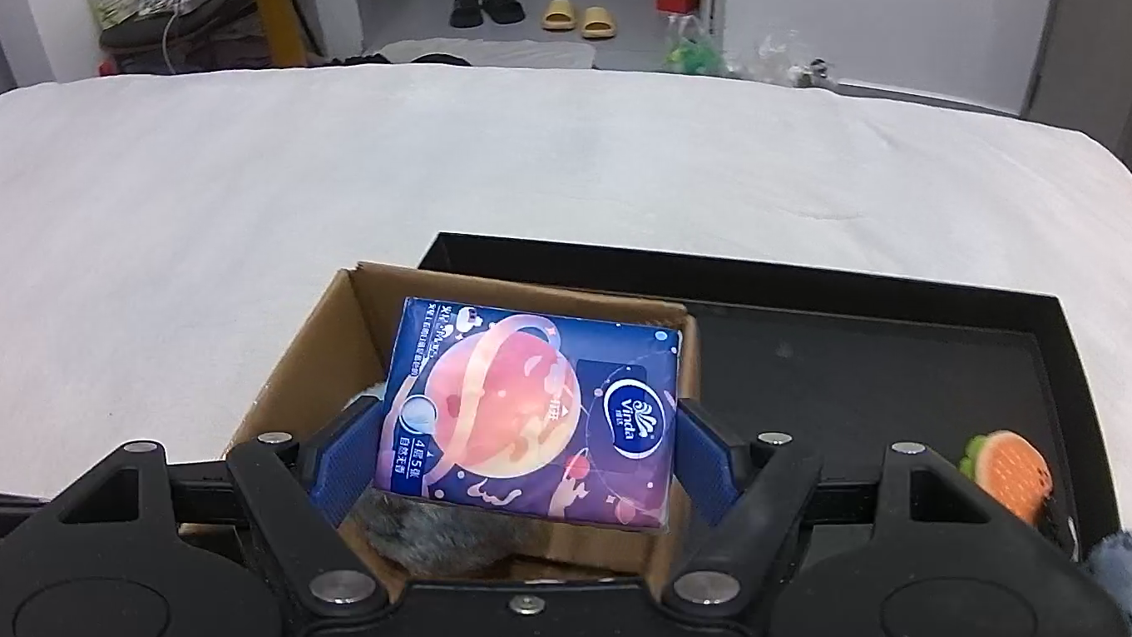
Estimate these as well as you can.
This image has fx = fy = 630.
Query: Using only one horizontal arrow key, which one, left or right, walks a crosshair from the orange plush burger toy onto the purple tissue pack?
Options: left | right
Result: left
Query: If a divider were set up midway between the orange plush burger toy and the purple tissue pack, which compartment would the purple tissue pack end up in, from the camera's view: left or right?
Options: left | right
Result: left
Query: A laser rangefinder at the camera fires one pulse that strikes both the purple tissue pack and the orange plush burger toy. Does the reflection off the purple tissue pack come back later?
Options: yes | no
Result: no
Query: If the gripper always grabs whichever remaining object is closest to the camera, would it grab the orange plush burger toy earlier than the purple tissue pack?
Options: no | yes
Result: no
